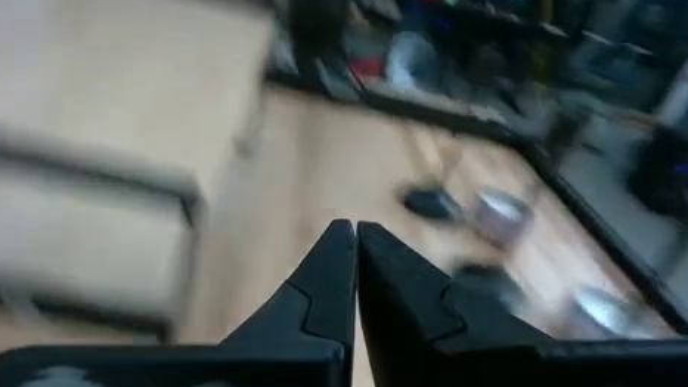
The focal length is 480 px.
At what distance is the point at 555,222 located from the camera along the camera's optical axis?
591 millimetres

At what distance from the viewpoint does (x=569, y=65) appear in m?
4.826

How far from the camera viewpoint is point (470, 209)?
21.93 inches

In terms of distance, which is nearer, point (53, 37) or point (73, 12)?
point (53, 37)

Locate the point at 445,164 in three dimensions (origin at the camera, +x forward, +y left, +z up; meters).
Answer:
(0.652, -0.135, 0.040)

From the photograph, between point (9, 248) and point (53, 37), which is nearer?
point (9, 248)

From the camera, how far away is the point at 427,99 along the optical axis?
0.851m

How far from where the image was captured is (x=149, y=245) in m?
0.133

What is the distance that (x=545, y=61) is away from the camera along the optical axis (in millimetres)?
4789

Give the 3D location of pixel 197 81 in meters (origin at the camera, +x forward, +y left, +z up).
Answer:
(0.260, 0.082, 0.062)

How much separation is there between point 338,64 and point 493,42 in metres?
4.317

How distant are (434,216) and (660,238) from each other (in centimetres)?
298.1

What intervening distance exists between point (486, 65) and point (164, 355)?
5.039 m

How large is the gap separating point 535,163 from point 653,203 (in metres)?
3.064

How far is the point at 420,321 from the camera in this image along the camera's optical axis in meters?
0.066

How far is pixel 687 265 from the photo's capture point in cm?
270.7

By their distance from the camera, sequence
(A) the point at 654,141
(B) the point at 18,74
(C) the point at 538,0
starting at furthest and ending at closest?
1. (C) the point at 538,0
2. (A) the point at 654,141
3. (B) the point at 18,74

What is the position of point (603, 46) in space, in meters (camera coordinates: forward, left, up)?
(4.745, -2.554, 1.453)

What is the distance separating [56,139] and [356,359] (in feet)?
0.751

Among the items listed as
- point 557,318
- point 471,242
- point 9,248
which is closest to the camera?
point 9,248

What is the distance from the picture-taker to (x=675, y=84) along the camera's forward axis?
4356 mm

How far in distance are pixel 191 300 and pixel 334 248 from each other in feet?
0.854

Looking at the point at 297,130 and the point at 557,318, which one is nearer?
the point at 557,318
